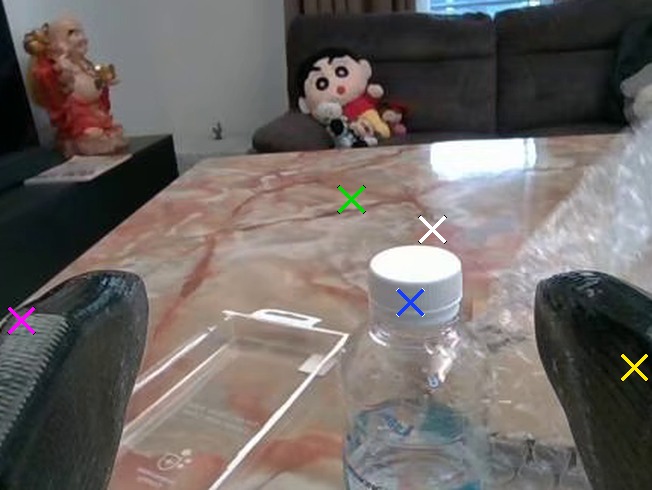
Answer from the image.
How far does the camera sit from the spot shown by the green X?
0.732 metres.
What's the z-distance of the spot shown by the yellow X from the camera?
0.074 metres.
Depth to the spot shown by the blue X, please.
0.192 metres.
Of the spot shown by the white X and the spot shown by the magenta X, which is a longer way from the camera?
The spot shown by the white X.
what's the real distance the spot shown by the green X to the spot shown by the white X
0.147 metres.
